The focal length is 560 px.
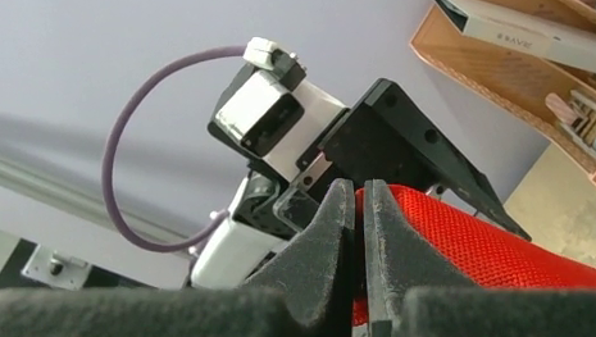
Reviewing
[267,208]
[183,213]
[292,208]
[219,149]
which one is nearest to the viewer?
[292,208]

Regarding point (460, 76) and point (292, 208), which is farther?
point (460, 76)

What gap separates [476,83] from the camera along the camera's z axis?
76.9cm

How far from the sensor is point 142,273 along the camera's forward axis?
3.401 ft

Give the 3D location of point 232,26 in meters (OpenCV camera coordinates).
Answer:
(-0.091, -0.202, 0.793)

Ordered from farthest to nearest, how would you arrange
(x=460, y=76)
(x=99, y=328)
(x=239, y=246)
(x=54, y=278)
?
(x=54, y=278)
(x=460, y=76)
(x=239, y=246)
(x=99, y=328)

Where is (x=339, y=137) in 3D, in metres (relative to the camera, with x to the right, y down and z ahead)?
(0.026, -0.019, 0.339)

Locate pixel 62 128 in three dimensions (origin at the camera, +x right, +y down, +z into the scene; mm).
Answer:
(-352, -62, 883)

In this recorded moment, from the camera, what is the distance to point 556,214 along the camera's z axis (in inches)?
29.43

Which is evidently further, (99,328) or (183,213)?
(183,213)

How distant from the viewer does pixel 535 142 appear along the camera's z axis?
2.813ft

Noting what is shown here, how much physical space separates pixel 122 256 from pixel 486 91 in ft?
2.220

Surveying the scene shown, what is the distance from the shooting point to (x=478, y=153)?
0.876 meters

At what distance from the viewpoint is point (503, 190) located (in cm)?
90.3

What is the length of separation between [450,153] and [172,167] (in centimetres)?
64.6

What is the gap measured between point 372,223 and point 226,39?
0.733 m

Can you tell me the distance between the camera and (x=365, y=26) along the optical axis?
782 mm

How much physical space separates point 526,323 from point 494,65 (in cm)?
80.8

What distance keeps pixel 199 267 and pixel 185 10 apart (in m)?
0.370

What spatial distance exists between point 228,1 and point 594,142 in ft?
1.740

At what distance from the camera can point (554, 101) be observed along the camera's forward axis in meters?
0.780

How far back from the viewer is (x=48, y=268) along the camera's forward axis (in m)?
1.264

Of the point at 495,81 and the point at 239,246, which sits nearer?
the point at 239,246
